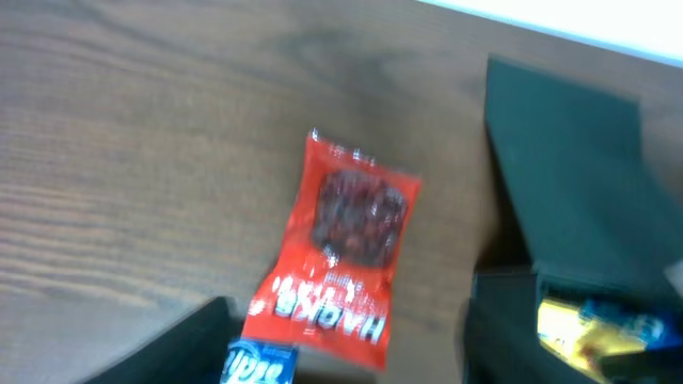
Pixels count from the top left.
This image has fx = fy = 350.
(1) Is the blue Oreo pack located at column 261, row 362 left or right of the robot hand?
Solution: Left, I think.
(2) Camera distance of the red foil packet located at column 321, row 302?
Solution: Approximately 268 mm.
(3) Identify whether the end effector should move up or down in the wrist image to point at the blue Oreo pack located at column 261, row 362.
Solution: Down, in its own frame.
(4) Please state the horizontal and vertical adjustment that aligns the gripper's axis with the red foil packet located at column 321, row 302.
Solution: Move the gripper 17 mm to the left and 122 mm down.
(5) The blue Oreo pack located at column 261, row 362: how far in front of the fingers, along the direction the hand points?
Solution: About 100 mm along the axis.
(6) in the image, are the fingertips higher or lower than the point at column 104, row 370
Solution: In the image, the fingertips appear higher than the point at column 104, row 370.
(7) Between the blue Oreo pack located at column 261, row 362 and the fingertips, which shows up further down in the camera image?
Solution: The blue Oreo pack located at column 261, row 362 is further down in the camera image.
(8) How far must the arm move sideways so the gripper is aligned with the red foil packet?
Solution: I'd say 17 mm to the left.
